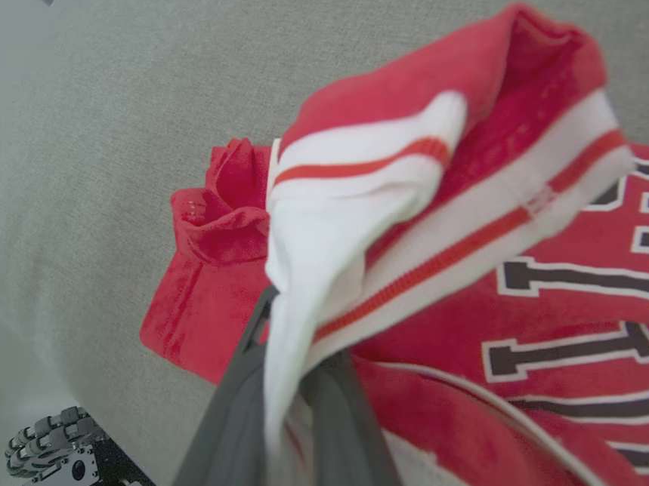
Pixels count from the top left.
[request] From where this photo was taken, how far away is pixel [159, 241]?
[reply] 22 cm
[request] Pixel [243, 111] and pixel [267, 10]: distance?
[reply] 8 cm
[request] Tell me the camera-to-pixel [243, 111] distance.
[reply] 23 cm
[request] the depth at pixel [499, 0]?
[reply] 19 cm
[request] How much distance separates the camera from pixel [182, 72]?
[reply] 26 cm
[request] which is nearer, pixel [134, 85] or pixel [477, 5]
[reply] Pixel [477, 5]
